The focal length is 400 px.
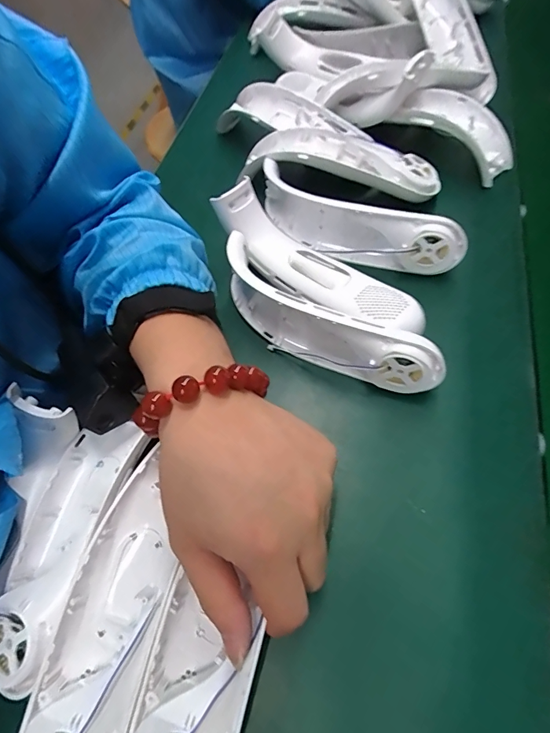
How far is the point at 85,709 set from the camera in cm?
19.3

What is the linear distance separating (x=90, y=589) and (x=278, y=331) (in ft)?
0.703

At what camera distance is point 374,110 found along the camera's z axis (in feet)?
1.426

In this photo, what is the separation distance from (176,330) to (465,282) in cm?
26.7

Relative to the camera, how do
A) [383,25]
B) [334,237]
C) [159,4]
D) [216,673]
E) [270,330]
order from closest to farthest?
[216,673] < [270,330] < [334,237] < [383,25] < [159,4]

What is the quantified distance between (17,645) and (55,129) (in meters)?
0.290

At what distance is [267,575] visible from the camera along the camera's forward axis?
0.175 meters

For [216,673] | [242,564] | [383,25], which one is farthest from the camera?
[383,25]

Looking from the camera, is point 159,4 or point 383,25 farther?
point 159,4

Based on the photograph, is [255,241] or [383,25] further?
[383,25]

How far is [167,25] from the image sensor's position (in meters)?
0.718

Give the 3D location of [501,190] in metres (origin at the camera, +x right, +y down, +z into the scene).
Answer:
(0.229, -0.178, 0.400)

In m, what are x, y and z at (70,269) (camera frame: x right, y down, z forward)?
(-0.142, -0.067, 0.273)

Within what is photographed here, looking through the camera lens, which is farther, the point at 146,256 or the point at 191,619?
the point at 146,256

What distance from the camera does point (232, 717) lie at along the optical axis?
19.0 centimetres

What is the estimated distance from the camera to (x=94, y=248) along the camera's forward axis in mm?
267

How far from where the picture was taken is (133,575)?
0.736 feet

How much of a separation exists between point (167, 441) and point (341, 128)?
36.9cm

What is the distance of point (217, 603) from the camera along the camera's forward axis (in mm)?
188

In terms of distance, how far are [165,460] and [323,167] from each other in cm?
31.1

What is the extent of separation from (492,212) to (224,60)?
19.77 inches

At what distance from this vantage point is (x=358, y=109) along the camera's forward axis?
17.84 inches

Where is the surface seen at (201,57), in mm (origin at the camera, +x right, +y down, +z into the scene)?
(-136, -570, 730)
